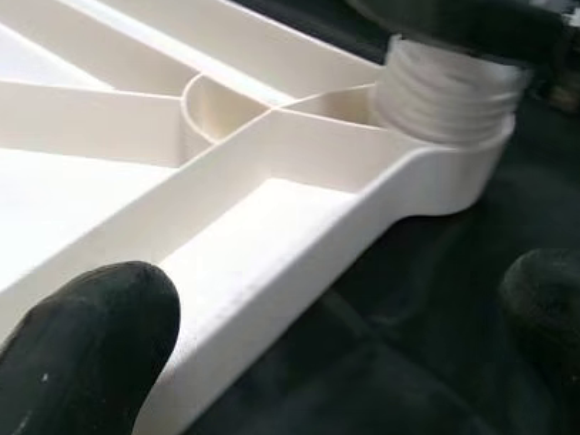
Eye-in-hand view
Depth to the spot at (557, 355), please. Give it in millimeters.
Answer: 82 mm.
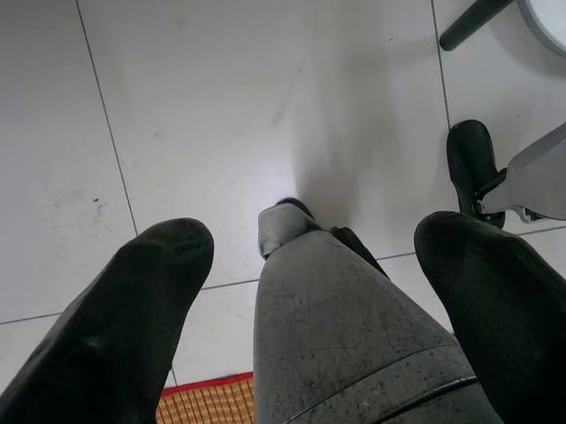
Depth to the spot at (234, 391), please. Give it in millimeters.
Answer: 665 mm.
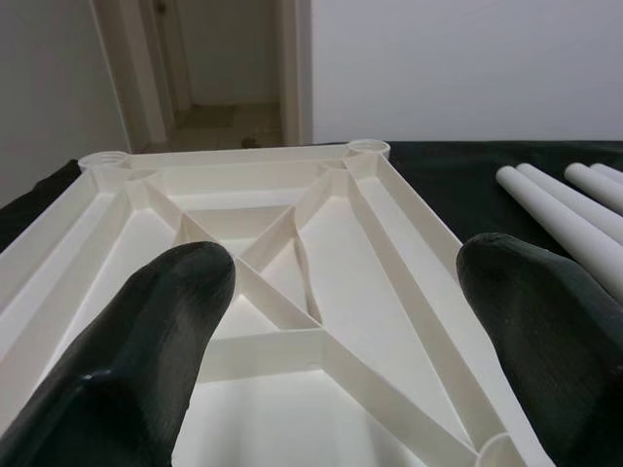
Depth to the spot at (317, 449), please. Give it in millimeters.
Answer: 181 mm.
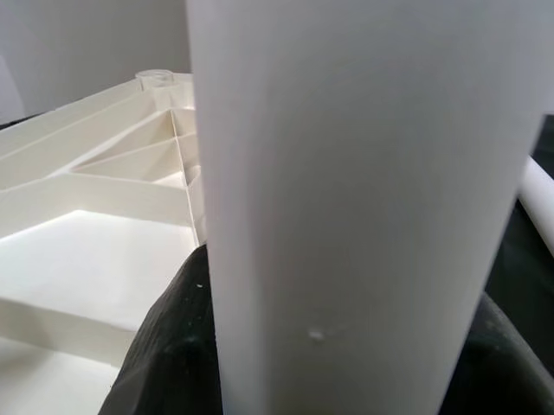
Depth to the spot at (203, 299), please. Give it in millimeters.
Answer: 63 mm.
